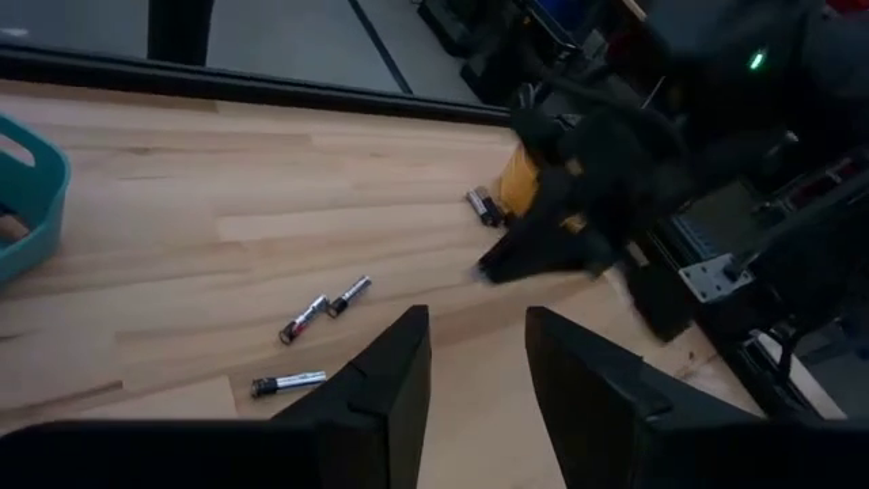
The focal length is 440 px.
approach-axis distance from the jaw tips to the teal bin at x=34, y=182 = 144 mm
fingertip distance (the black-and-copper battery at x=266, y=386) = 198 mm
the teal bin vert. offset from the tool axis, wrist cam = Up: 7 mm
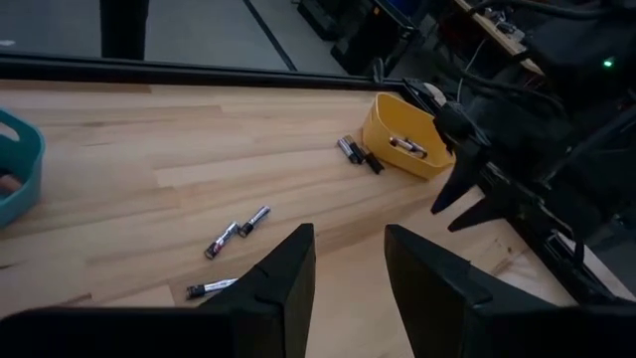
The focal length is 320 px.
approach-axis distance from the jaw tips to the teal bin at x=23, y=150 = 139 mm
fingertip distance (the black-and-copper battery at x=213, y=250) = 213 mm
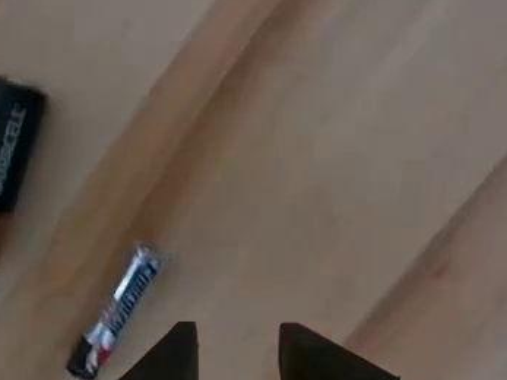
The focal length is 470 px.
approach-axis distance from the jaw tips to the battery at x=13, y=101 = 21 mm
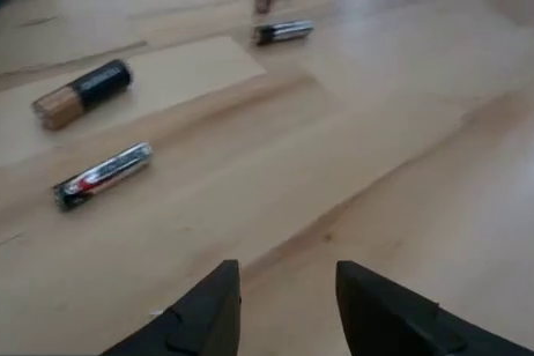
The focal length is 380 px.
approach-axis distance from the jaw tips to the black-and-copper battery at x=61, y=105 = 77 mm
